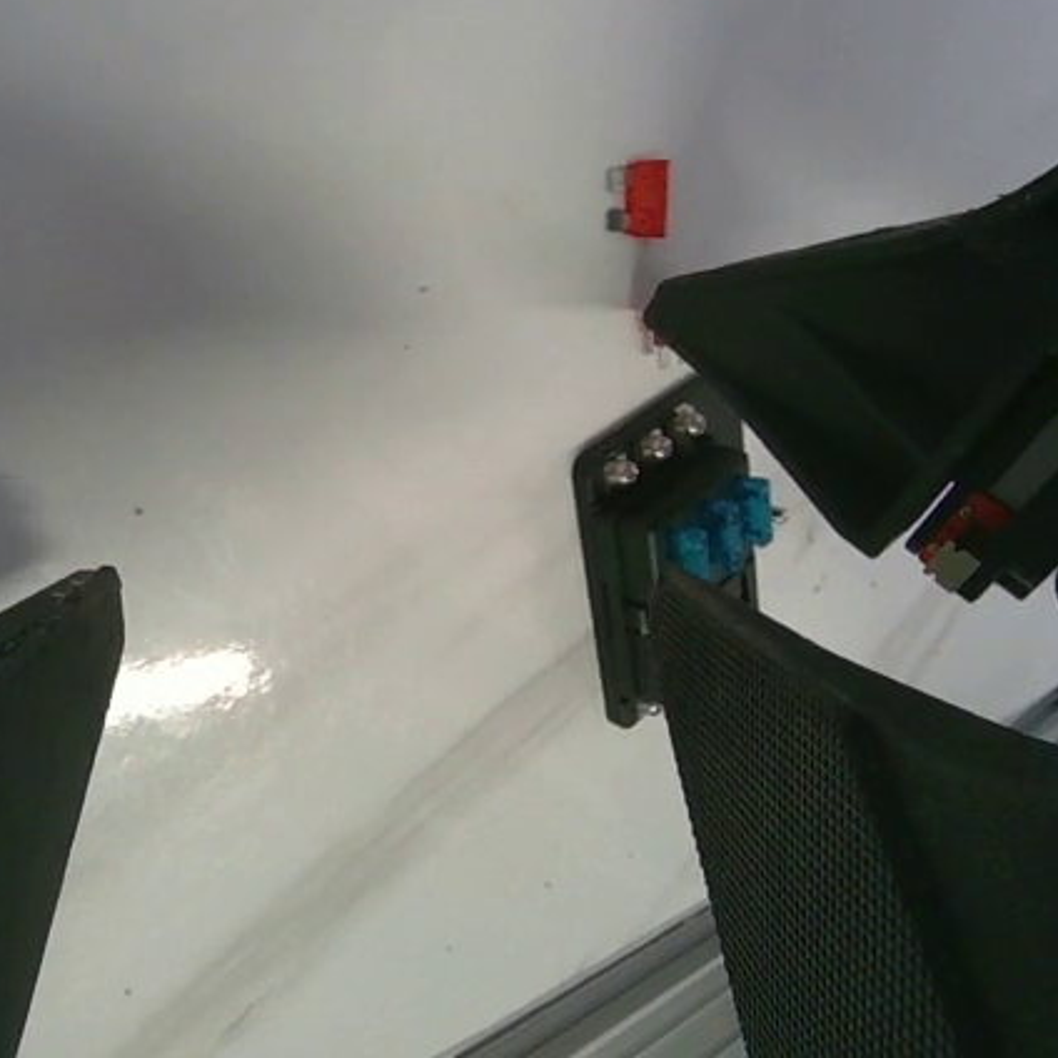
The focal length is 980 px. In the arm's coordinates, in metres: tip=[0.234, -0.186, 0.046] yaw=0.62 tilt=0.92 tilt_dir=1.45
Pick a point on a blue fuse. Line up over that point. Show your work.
Blue fuse: pixel (752, 490)
Spot straight below the gripper: (213, 524)
Offset right in the image ≈ 0.142 m
Offset up in the image ≈ -0.014 m, after correcting for the viewing angle (in raw pixels, the point is above the landing spot)
Image right, in the arm's axes = (cos(yaw), sin(yaw)) = (cos(0.62), sin(0.62)) = (0.814, 0.581)
Image up, in the arm's axes = (-sin(yaw), cos(yaw)) = (-0.581, 0.814)
Move = offset right × image right + offset up × image up = 0.142 × (0.814, 0.581) + (-0.014) × (-0.581, 0.814) = (0.124, 0.071) m
New position = tip + move = (0.234, -0.186) + (0.124, 0.071) = (0.358, -0.115) m
Distance to move = √(0.124² + 0.071²) = 0.143 m
Lined up before moving (within 0.02 m)? 0.143 ≥ 0.02, so no
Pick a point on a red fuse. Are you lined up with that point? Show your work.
Red fuse: pixel (642, 183)
Spot straight below the gripper: (213, 524)
Offset right in the image ≈ 0.119 m
Offset up in the image ≈ 0.061 m
Image right, in the arm's axes = (cos(yaw), sin(yaw)) = (cos(0.62), sin(0.62)) = (0.814, 0.581)
Image up, in the arm's axes = (-sin(yaw), cos(yaw)) = (-0.581, 0.814)
Move = offset right × image right + offset up × image up = 0.119 × (0.814, 0.581) + 0.061 × (-0.581, 0.814) = (0.061, 0.119) m
New position = tip + move = (0.234, -0.186) + (0.061, 0.119) = (0.295, -0.067) m
Distance to move = √(0.061² + 0.119²) = 0.134 m
Lined up (within 0.02 m)? 0.134 ≥ 0.02, so no
